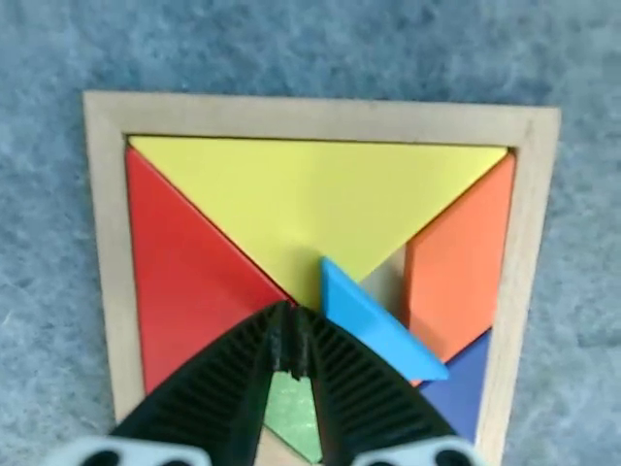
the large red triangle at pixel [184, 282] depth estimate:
0.120 m
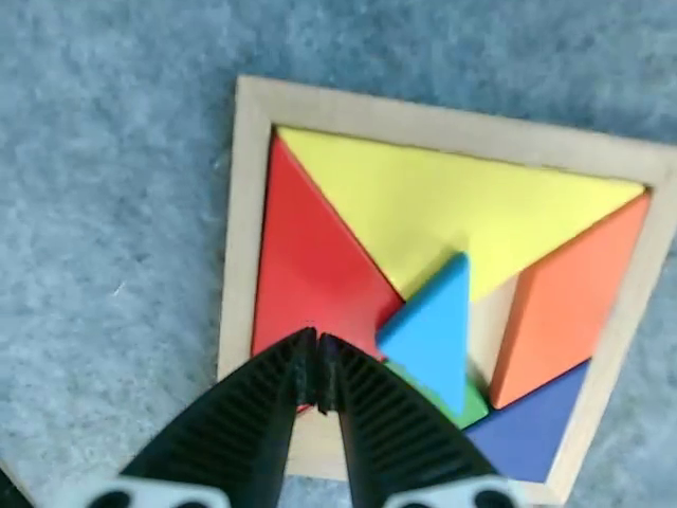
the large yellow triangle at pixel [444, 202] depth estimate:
0.126 m
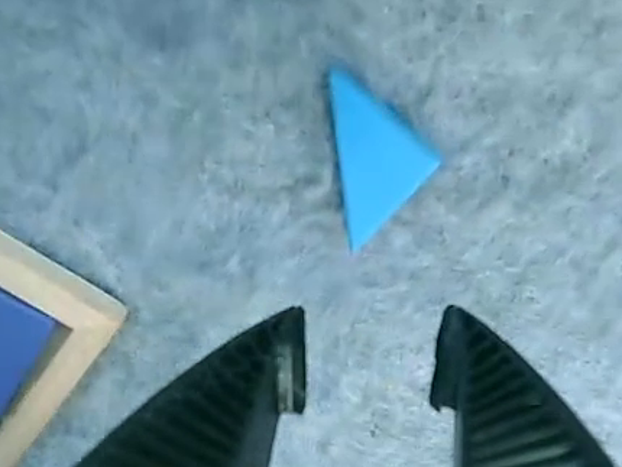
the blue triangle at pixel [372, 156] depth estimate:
0.158 m
